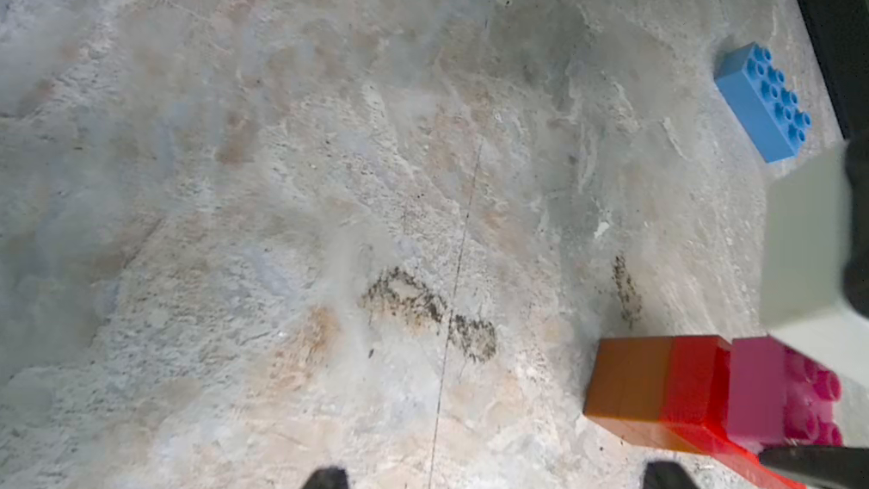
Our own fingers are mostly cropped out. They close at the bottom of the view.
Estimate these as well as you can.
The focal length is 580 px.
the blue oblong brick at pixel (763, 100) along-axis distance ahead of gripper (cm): 25.9
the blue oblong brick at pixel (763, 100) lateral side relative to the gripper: right
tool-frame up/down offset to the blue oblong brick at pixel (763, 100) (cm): 3.7 down
